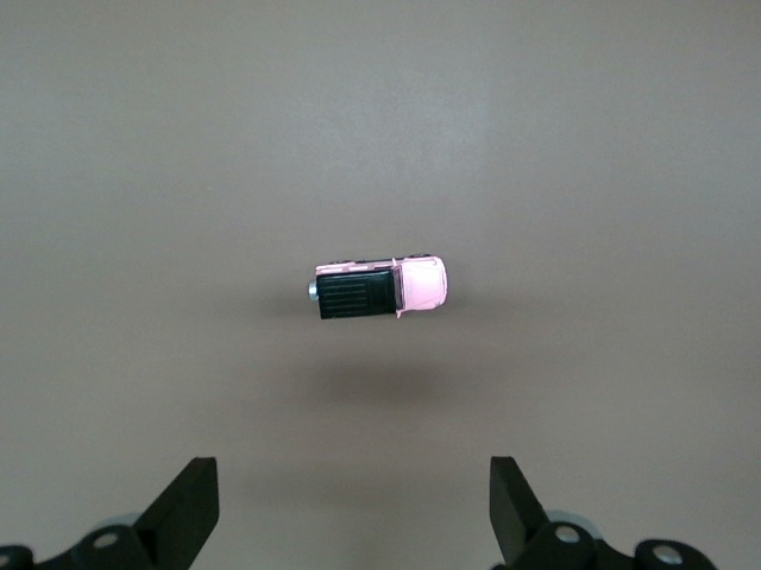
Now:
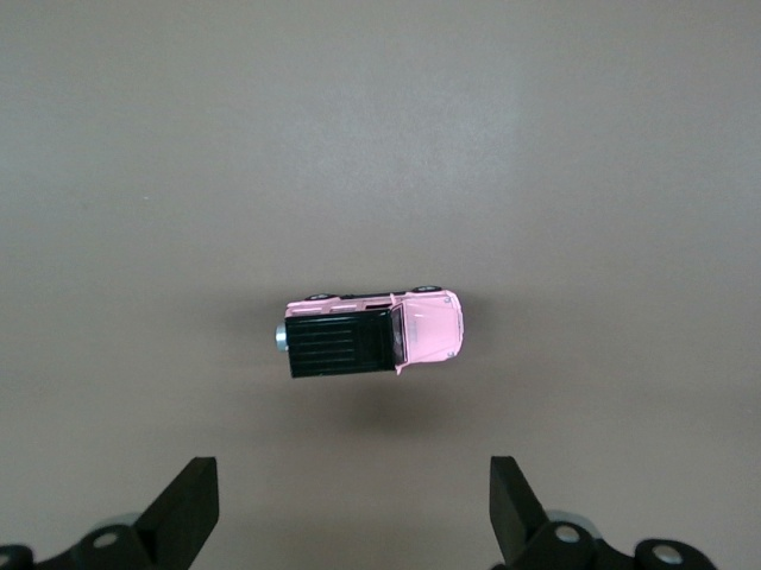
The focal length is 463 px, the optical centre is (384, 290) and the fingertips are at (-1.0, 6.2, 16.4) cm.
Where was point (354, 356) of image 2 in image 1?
[367, 303]
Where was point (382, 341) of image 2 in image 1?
[386, 292]
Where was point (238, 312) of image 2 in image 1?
[265, 287]
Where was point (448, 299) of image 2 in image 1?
[435, 263]
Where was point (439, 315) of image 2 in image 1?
[428, 274]
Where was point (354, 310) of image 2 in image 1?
[366, 270]
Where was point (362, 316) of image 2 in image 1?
[372, 274]
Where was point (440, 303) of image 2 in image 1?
[429, 265]
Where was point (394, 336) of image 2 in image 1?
[395, 289]
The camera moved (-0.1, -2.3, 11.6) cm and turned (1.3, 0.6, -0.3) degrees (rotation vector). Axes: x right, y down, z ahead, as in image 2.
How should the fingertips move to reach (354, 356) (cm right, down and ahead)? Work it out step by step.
Same point in image 1: (367, 303)
Lens distortion: small
With the camera's turn undone = (367, 303) rotated by (-1.3, -0.6, 0.3) degrees = (362, 313)
Parallax in y = 313 - 356 = -43 px
Pixels from centre = 313 - 290 = 23 px
Depth = (focal length · move down - pixels from centre · move ahead) / parallax = (463 · (-2.3) - 23 · 11.6) / (-43) = (-1064.9 - 266.8) / (-43) = -1331.7 / (-43) = 31.0 cm
Right of the camera = (x - centre x) · depth / focal length = (354 - 384) · 31.0 / 463 = -2.0 cm
Down from the camera = (y - centre y) · depth / focal length = (356 - 290) · 31.0 / 463 = 4.4 cm
From the fingertips = (right, down, depth) - fingertips = (-2.0, 4.4, 31.0) - (-1.0, 6.2, 16.4) = (-1.0, -1.8, 14.6) cm
Would closing now pinch that exact spot? no
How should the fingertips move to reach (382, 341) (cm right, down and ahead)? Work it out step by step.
Same point in image 1: (386, 292)
Lens distortion: small
With the camera's turn undone = (386, 292) rotated by (-1.3, -0.6, 0.3) degrees = (381, 303)
Parallax in y = 303 - 341 = -38 px
Pixels from centre = 303 - 290 = 13 px
Depth = (focal length · move down - pixels from centre · move ahead) / parallax = (463 · (-2.3) - 13 · 11.6) / (-38) = (-1064.9 - 150.8) / (-38) = -1215.7 / (-38) = 32.0 cm
Right of the camera = (x - centre x) · depth / focal length = (382 - 384) · 32.0 / 463 = -0.1 cm
Down from the camera = (y - centre y) · depth / focal length = (341 - 290) · 32.0 / 463 = 3.5 cm
From the fingertips = (right, down, depth) - fingertips = (-0.1, 3.5, 32.0) - (-1.0, 6.2, 16.4) = (0.9, -2.7, 15.6) cm
Would closing now pinch that exact spot? no
